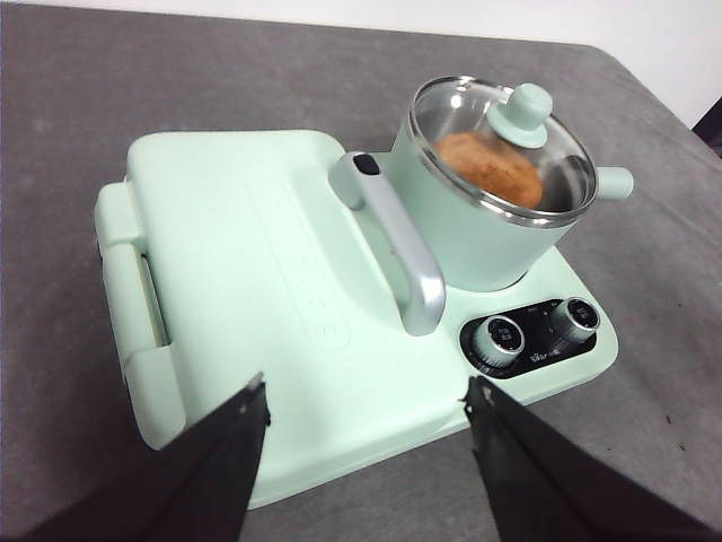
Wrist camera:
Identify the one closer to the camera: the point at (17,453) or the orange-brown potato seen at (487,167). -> The point at (17,453) is in front.
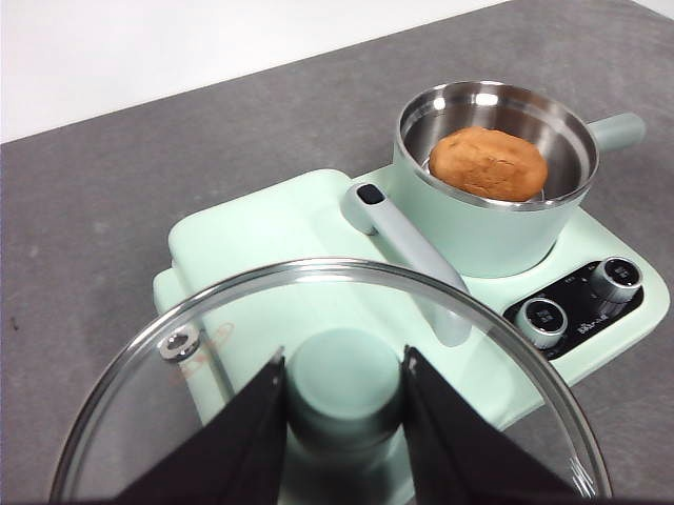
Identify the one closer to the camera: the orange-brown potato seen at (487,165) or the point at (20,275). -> The orange-brown potato seen at (487,165) is in front.
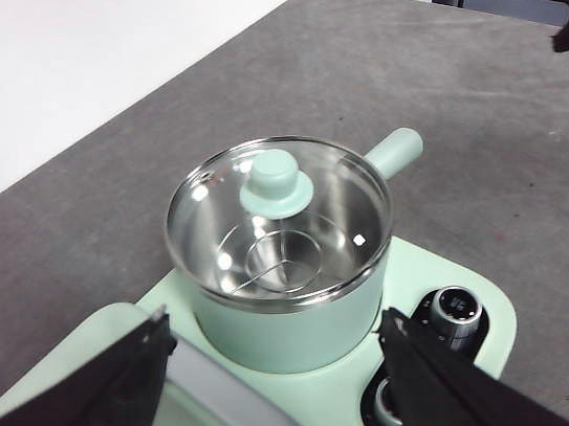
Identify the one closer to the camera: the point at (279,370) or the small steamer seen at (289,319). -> The small steamer seen at (289,319) is in front.
